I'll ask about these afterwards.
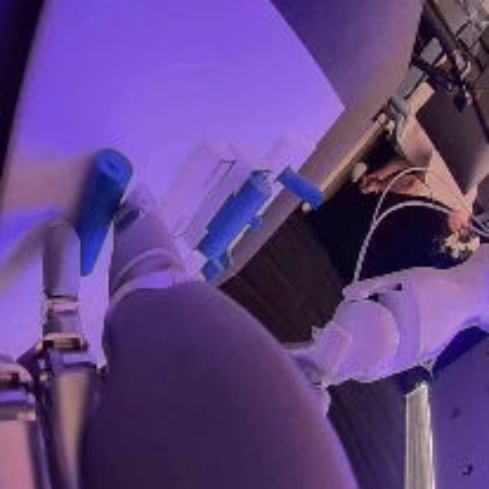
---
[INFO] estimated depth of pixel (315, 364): 410 millimeters
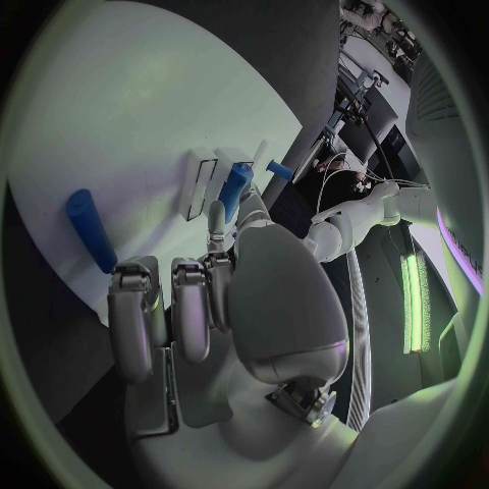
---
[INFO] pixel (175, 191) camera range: 103 millimeters
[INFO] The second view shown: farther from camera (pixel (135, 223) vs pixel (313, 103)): Pixel (313, 103)
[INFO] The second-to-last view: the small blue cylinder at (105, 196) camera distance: 107 millimeters
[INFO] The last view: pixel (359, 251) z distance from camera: 2226 millimeters
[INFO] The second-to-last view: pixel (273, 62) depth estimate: 171 millimeters
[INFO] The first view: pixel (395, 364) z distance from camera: 418 millimeters
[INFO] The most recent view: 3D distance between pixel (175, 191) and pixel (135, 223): 39 millimeters
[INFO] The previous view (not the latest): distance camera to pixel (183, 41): 107 millimeters
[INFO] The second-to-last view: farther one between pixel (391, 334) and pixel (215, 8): Pixel (391, 334)
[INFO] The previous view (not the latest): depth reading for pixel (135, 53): 92 millimeters
